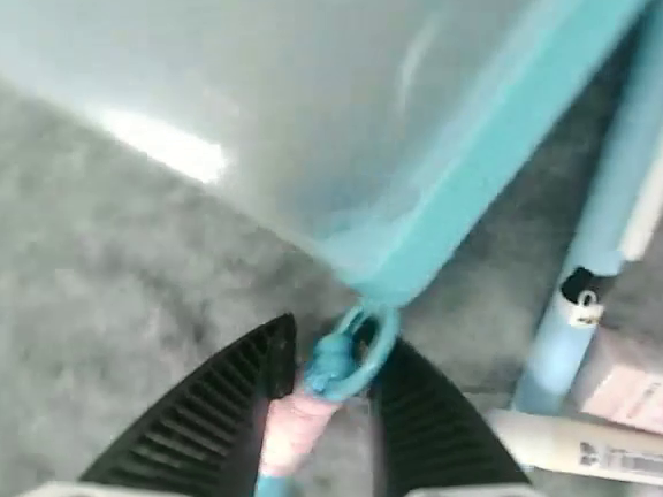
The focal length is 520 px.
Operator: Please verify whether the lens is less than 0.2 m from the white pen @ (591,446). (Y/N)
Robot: Y
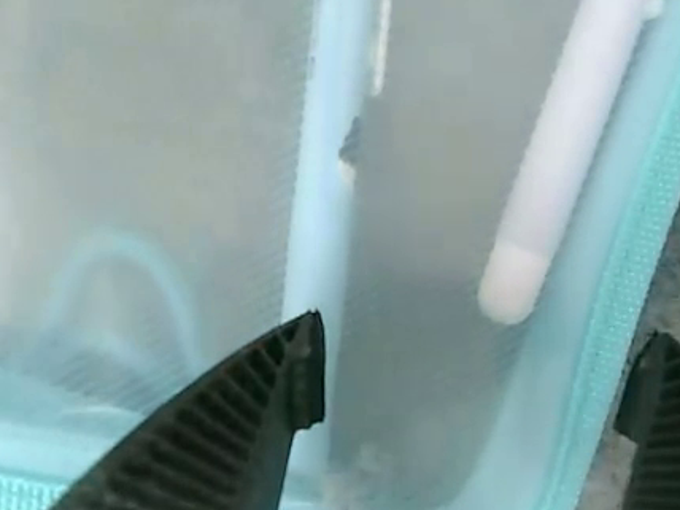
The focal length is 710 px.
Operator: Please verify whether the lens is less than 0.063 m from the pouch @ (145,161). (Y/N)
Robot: N
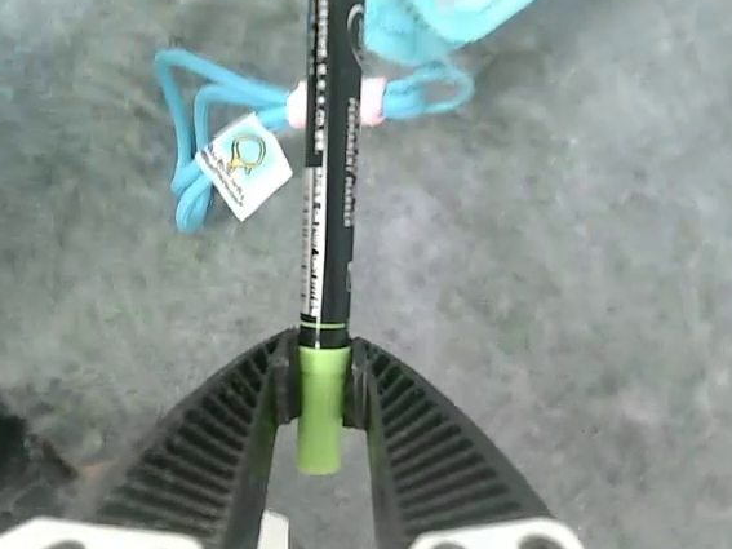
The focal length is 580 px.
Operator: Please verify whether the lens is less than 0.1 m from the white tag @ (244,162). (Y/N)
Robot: N
